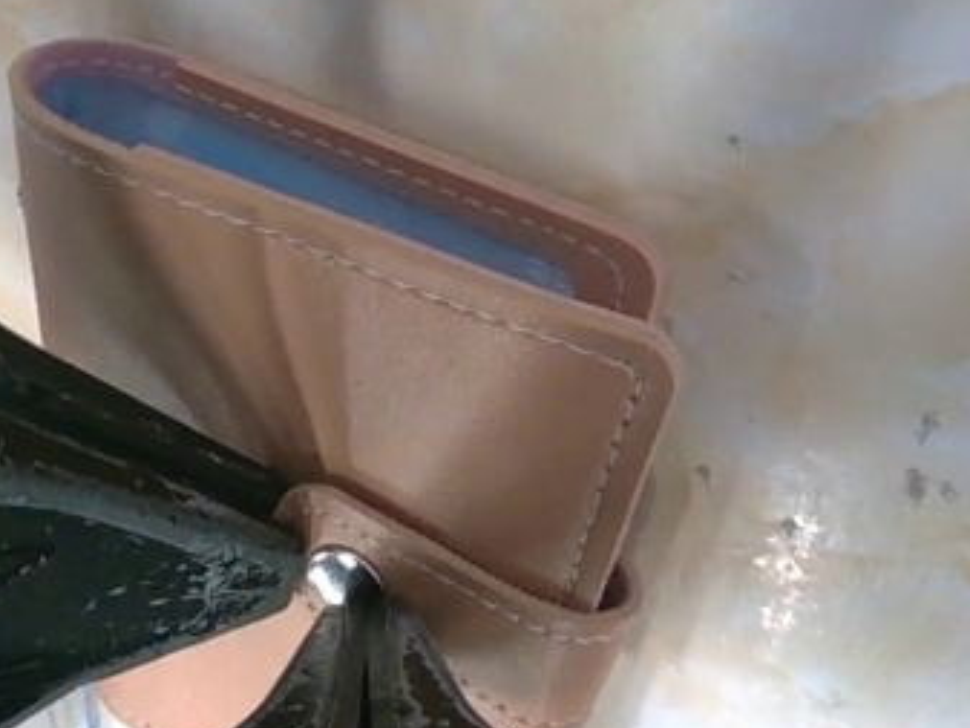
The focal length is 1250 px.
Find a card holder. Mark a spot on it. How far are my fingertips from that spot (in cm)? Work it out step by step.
Where the fingertips would meet: pixel (370, 626), depth ~ 14.9 cm
Card holder: pixel (346, 300), depth ~ 12.3 cm
Ahead = object depth - fingertip depth = 12.3 - 14.9 = -2.6 cm
Right of the fingertips ~ -0.2 cm
Down from the fingertips ~ -3.6 cm
Total distance = sqrt(ahead**2 + right**2 + down**2) = sqrt((-2.6)**2 + (-0.2)**2 + (-3.6)**2) = 4.4 cm
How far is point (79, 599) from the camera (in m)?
0.13
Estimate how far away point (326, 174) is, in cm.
12.8
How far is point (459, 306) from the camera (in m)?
0.12
